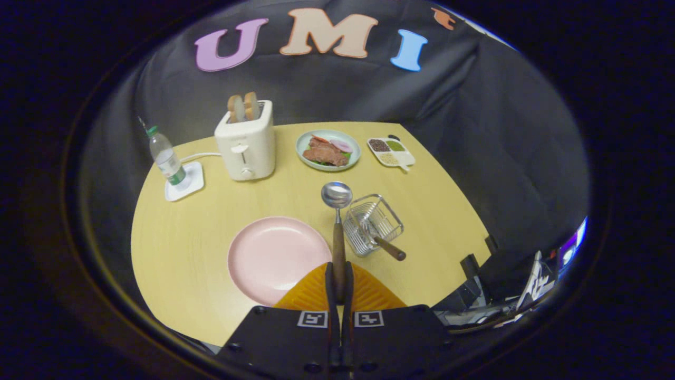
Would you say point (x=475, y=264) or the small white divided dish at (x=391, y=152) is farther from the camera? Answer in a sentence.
From the camera's viewpoint, the farther of point (x=475, y=264) and the small white divided dish at (x=391, y=152) is the small white divided dish at (x=391, y=152).
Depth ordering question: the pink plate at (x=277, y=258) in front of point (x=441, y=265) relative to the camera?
Yep
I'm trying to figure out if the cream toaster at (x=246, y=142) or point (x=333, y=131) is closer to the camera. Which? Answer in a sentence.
Between the cream toaster at (x=246, y=142) and point (x=333, y=131), the one closer to the camera is the cream toaster at (x=246, y=142).
